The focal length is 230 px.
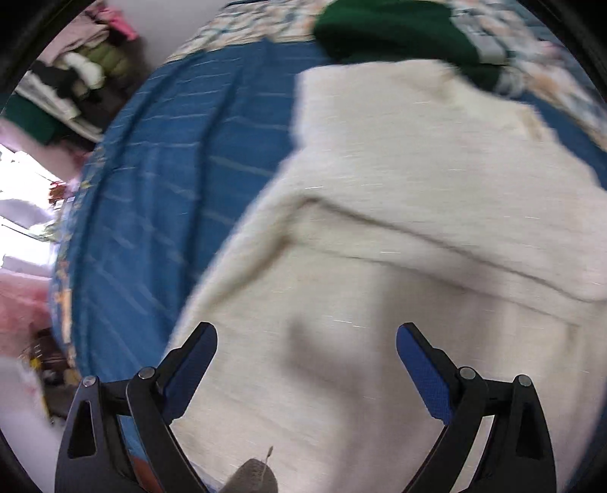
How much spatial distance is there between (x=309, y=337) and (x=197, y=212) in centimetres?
18.2

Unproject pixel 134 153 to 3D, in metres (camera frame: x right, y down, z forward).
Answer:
(-0.317, -0.195, 0.307)

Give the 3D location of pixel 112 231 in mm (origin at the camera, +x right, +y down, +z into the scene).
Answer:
(-303, -42, 269)

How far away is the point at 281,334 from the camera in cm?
17.3

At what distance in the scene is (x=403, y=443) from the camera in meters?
0.13

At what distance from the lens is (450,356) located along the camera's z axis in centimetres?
14.1

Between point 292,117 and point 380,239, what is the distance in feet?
0.60

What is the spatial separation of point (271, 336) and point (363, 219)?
0.12 meters

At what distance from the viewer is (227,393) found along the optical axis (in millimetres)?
158

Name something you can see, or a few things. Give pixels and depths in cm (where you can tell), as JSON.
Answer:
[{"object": "large cream fleece garment", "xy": [398, 235], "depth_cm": 17.3}, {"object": "dark green garment", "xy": [395, 30]}, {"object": "blue striped bedspread", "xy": [159, 182], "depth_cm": 26.3}]

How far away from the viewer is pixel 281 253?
188 millimetres

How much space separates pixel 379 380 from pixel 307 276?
0.10 metres

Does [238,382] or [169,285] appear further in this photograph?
[169,285]

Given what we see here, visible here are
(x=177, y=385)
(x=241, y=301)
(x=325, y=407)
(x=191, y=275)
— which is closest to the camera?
(x=177, y=385)

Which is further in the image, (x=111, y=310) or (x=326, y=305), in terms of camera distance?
(x=111, y=310)

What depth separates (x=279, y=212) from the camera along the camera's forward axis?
18.4cm

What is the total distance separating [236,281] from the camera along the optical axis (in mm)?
185

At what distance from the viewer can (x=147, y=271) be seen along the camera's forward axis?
0.765 feet
